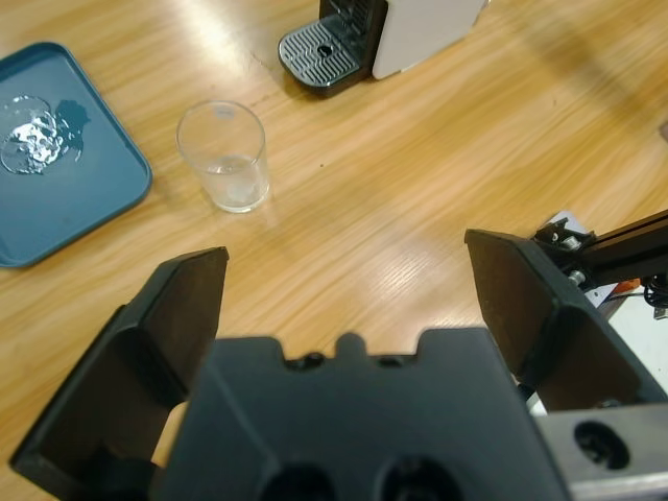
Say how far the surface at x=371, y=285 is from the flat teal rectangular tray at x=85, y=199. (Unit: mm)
306
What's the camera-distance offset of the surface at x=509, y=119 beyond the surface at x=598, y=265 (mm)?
104
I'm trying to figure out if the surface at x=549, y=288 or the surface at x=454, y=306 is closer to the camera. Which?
surface at x=549, y=288
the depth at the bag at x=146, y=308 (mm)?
not in view
